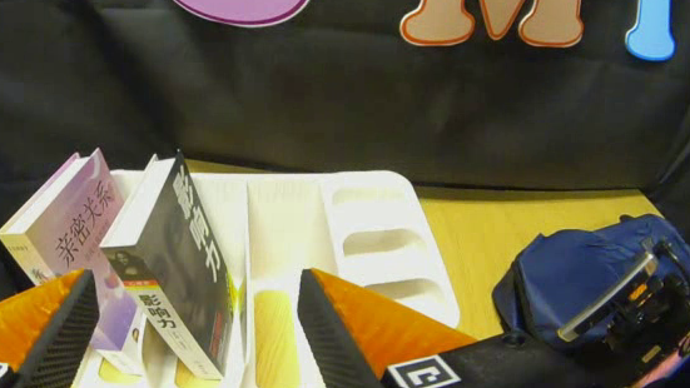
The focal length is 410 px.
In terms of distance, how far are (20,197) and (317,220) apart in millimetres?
570

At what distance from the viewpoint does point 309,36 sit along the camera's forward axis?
506 millimetres

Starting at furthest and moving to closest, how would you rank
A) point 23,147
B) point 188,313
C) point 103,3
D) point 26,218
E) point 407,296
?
point 23,147
point 103,3
point 407,296
point 188,313
point 26,218

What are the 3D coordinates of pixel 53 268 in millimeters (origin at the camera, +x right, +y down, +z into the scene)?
(-205, 77, 239)

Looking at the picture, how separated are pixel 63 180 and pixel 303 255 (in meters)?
0.31

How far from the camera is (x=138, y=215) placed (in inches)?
10.40

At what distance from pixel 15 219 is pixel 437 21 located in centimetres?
54.0

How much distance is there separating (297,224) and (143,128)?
42.2 cm

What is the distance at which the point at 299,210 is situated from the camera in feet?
1.54

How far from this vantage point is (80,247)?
0.28 meters

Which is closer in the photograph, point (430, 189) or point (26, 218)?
point (26, 218)

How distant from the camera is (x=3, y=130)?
487mm

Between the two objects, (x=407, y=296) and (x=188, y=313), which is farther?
(x=407, y=296)

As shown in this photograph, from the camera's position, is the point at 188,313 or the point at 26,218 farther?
the point at 188,313

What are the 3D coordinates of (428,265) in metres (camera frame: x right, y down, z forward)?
(0.083, 0.079, 0.375)

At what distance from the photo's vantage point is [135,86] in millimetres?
595

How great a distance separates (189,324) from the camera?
31.2 cm

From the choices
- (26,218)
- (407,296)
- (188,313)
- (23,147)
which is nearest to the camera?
(26,218)

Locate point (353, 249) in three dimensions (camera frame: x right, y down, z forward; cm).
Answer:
(1.1, 6.3, 40.2)

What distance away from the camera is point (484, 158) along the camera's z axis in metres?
0.70

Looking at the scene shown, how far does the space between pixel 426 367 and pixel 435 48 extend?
20.67 inches

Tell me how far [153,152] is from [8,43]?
1.255ft

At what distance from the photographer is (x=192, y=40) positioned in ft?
1.70
